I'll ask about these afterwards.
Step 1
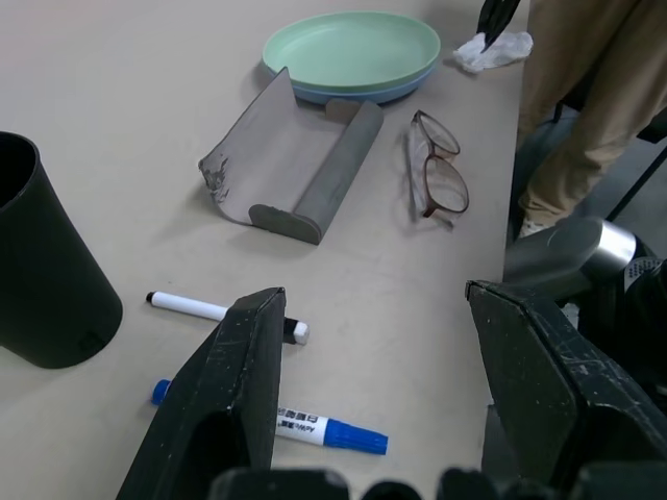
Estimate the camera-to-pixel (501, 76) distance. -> 40cm
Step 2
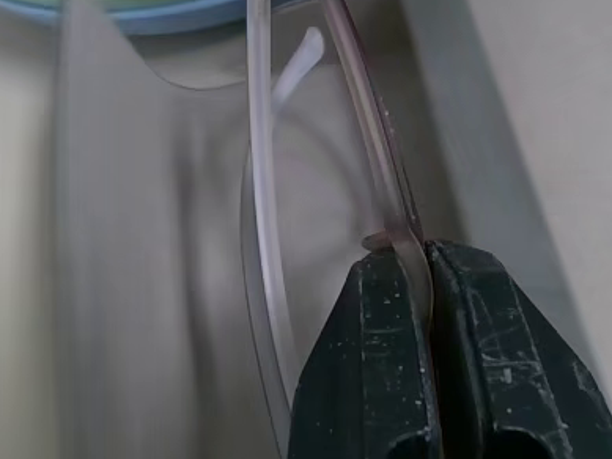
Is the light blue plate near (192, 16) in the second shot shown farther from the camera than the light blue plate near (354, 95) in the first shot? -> No
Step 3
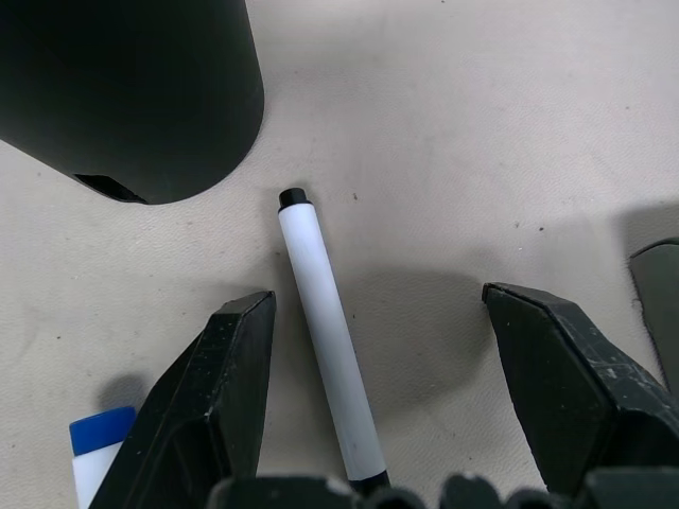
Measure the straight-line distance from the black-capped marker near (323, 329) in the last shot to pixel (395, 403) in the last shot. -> 3cm
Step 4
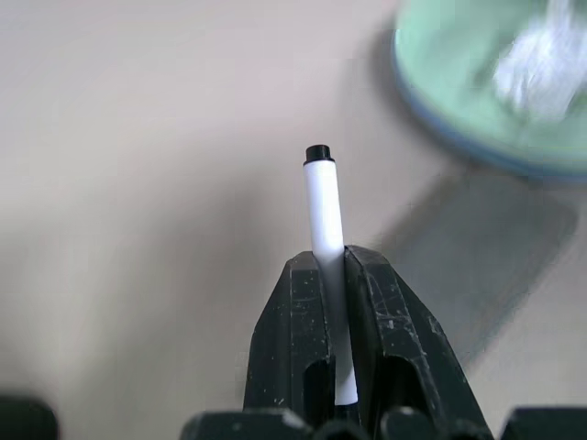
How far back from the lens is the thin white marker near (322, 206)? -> 10cm
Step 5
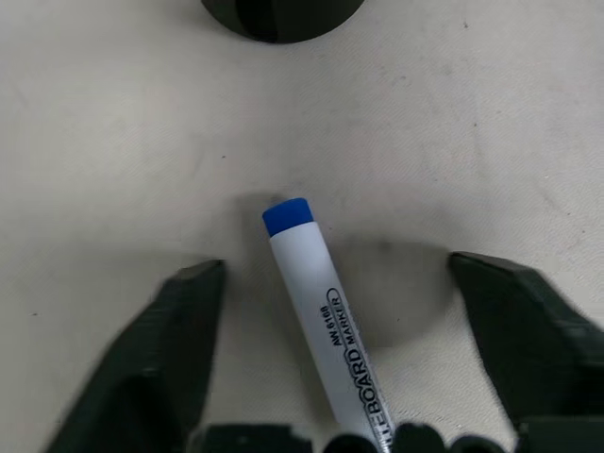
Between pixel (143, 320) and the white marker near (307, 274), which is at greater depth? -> The white marker near (307, 274)
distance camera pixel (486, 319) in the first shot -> 10cm
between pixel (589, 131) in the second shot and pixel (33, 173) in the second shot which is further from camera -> Pixel (33, 173) in the second shot
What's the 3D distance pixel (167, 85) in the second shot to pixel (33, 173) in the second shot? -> 4cm
